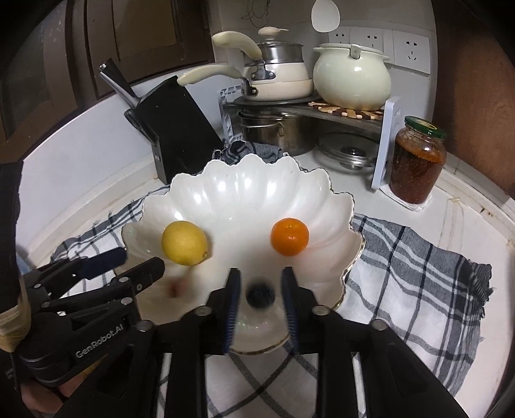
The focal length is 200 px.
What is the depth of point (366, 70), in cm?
22.5
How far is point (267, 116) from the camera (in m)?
0.382
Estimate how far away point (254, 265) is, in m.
0.235
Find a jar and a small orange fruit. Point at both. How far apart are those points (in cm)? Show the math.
Jar: at (419, 153), depth ~ 22.5 cm
Small orange fruit: at (290, 234), depth ~ 22.2 cm
Offset in the image plane ~ 24.9 cm
Depth offset = 22.5 - 22.2 = 0.3 cm
Total distance = sqrt(offset in the image plane**2 + depth offset**2) = sqrt(24.9**2 + 0.3**2) = 24.9 cm
